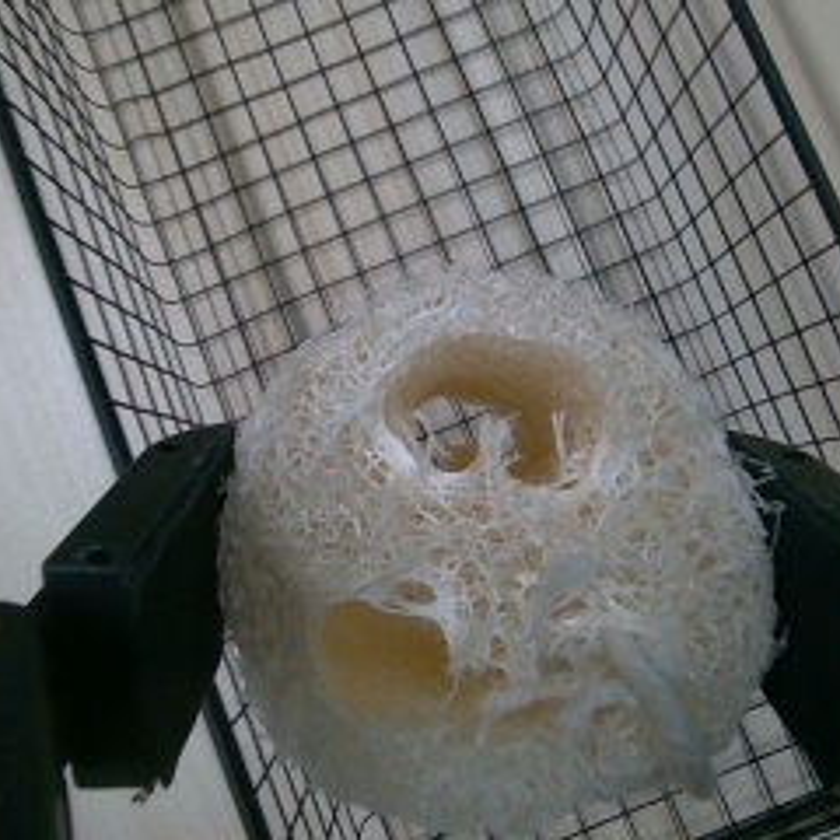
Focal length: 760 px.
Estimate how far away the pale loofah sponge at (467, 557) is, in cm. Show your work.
Real size ≈ 5.7 cm
Edge pixels: (229, 609), (752, 495)
Size in pixels = √((752 − 229)² + (609 − 495)²) = 535 px
Depth = focal length × real size / size in pixels = 760 × 5.7 / 535 = 8.1 cm
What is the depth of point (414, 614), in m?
0.075
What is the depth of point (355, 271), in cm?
22.6
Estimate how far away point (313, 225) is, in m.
0.228
